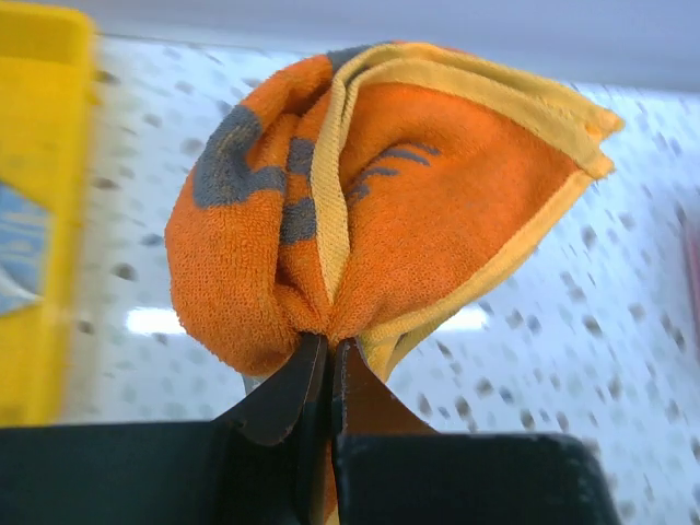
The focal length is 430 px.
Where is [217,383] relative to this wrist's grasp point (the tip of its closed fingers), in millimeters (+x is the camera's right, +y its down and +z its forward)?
(-121, 84, 243)

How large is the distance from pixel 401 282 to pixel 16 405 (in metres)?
0.39

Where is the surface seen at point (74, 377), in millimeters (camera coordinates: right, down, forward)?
(-248, 98, 371)

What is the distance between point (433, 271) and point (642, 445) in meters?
0.47

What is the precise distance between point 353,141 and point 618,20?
0.48 metres

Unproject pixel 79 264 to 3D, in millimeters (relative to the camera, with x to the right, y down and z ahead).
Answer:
(-256, -2, 389)

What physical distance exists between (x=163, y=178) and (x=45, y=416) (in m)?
0.23

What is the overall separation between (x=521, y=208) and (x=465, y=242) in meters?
0.03

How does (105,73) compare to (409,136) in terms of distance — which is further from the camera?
(105,73)

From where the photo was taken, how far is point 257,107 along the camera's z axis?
139 millimetres

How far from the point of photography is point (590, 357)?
0.46 meters

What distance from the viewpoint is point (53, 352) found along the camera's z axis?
1.073ft

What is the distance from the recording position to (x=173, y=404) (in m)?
0.38

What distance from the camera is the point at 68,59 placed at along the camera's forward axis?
40.9 centimetres

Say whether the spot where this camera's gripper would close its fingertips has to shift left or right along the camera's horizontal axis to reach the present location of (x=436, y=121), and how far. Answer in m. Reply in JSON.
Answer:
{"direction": "right", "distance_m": 0.038}

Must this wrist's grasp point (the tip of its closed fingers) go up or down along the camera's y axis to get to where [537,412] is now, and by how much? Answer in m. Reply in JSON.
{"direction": "down", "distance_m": 0.129}

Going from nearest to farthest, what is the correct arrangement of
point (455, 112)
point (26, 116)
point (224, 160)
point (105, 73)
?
point (224, 160) < point (455, 112) < point (26, 116) < point (105, 73)

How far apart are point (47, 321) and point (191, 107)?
0.24 m

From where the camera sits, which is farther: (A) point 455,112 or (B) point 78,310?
(B) point 78,310

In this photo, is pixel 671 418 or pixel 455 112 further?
pixel 671 418

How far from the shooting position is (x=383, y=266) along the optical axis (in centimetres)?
13.3

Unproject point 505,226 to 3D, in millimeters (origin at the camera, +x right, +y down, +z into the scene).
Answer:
(52, -14, 148)

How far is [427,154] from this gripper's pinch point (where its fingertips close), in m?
0.07

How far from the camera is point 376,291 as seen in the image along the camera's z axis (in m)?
0.13

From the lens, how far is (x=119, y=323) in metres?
0.39

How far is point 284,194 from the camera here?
13.8 cm

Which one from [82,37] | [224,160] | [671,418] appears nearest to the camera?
[224,160]
